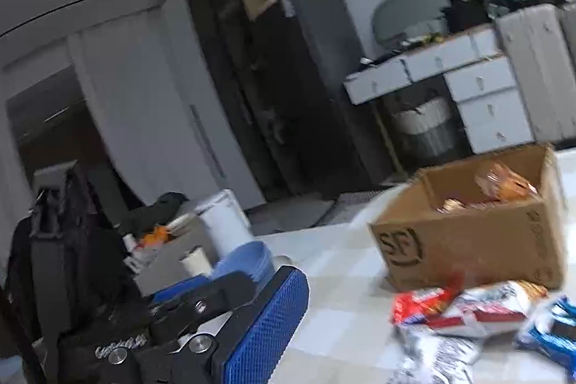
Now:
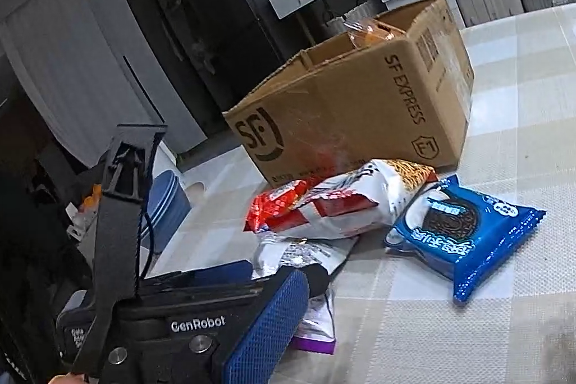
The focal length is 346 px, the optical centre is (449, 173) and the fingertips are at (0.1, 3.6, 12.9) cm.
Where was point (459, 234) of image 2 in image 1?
[575, 338]
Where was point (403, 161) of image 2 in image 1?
[525, 282]
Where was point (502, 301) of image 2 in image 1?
out of view
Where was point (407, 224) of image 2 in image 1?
[539, 330]
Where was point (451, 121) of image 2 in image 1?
[561, 255]
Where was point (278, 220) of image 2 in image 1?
[437, 321]
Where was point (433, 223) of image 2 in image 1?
[557, 330]
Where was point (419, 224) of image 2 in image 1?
[547, 330]
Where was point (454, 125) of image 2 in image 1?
[563, 257]
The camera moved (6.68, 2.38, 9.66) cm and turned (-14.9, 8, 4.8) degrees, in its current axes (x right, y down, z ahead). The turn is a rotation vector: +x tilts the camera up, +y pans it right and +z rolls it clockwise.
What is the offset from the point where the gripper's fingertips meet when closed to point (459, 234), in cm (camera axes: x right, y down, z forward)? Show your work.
In image 1: (575, 338)
Lens distortion: too large to triangulate
Depth by eye ~ 17.8 cm
Right of the camera = (x - centre x) * depth / focal length = (459 - 449) * 17.8 / 346 = 0.5 cm
Down from the camera = (y - centre y) * depth / focal length = (234 - 173) * 17.8 / 346 = 3.1 cm
Offset = (right, down, depth) - fingertips = (0.5, 3.1, 17.8) - (0.1, 3.6, 12.9) = (0.4, -0.5, 4.9) cm
Between the fingers? no
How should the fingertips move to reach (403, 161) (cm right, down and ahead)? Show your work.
In image 1: (525, 282)
Lens distortion: too large to triangulate
Depth by eye ~ 24.9 cm
Right of the camera = (x - centre x) * depth / focal length = (403 - 449) * 24.9 / 346 = -3.3 cm
Down from the camera = (y - centre y) * depth / focal length = (161 - 173) * 24.9 / 346 = -0.9 cm
Offset = (right, down, depth) - fingertips = (-3.3, -0.9, 24.9) - (0.1, 3.6, 12.9) = (-3.4, -4.5, 12.0) cm
Between the fingers? no
